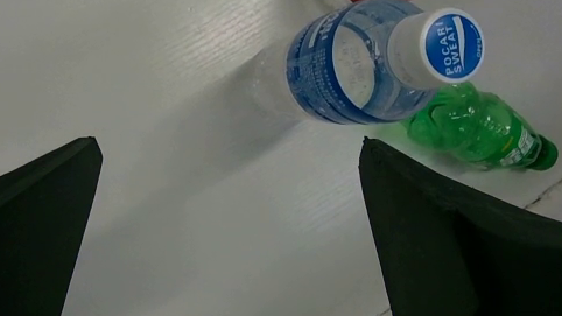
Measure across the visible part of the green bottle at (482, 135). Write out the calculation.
Physical size ≈ 5.9 cm
Endpoints: (468, 165), (500, 98)
Apparent size = √((500 - 468)² + (165 - 98)²) = 74 px
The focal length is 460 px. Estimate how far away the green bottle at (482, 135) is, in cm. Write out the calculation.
Distance = focal length · physical size / apparent size = 460 · 5.9 / 74 = 36.7 cm
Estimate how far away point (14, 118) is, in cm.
32.4
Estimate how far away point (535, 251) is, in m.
0.060
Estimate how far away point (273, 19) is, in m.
0.370
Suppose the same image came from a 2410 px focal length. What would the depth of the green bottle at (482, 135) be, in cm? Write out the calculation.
Distance = focal length · physical size / apparent size = 2410 · 5.9 / 74 = 192.1 cm
